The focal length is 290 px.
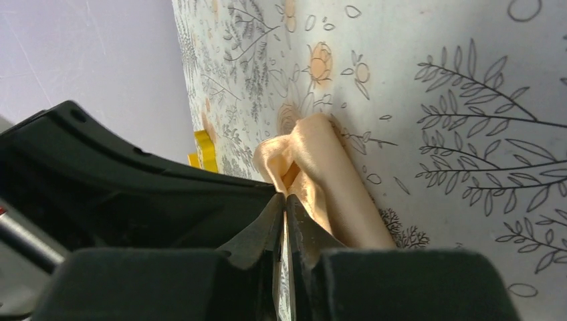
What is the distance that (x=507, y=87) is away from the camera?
0.232 ft

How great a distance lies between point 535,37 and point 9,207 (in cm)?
16.3

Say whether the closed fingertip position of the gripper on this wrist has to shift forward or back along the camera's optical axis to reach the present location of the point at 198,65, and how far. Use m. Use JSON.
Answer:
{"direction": "forward", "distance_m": 0.221}

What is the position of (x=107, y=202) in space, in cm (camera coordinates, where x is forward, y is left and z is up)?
(12.7, 7.9, -1.7)

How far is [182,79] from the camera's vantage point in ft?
1.761

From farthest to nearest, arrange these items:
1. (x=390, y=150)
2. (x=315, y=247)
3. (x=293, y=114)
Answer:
(x=293, y=114) → (x=390, y=150) → (x=315, y=247)

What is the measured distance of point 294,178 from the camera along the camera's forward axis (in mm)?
154

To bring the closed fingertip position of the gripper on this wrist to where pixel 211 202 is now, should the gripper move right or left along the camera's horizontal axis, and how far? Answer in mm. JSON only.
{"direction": "left", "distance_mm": 37}

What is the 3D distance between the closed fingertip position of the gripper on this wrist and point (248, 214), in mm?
22

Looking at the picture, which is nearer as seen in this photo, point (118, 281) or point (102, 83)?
point (118, 281)

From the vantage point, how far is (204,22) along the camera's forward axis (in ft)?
0.981

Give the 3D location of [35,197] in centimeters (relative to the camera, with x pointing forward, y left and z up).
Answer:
(10.8, 9.5, -1.3)

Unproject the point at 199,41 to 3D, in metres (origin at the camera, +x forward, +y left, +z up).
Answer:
(0.339, 0.102, 0.144)

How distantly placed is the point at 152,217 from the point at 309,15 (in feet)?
0.400

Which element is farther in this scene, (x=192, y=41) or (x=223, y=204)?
(x=192, y=41)

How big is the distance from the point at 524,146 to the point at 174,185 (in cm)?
13.0

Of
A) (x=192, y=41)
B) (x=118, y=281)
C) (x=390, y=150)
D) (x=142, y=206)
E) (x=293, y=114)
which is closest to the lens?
(x=118, y=281)

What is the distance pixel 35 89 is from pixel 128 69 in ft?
0.452

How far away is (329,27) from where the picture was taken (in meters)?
0.125

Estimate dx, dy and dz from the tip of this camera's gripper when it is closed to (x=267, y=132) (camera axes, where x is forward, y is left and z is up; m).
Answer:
(0.070, 0.014, 0.042)

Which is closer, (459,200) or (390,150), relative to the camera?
(459,200)

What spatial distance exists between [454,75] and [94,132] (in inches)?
5.94

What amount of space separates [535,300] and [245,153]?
0.780 feet

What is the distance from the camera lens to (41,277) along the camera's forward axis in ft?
0.368

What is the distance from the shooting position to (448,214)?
0.311 ft

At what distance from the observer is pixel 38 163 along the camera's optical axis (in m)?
0.107

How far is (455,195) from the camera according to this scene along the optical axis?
0.298 ft
